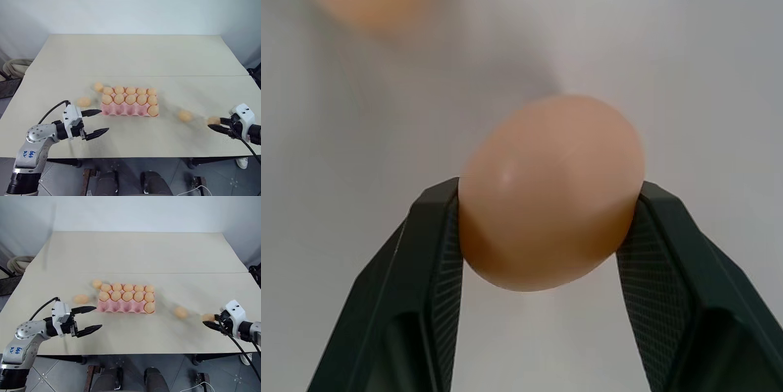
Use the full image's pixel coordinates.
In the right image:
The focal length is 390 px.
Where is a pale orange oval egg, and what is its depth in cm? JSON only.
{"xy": [551, 191], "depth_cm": 7.4}
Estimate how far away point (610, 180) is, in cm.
7.7
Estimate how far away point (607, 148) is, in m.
0.077
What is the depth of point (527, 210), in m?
0.074
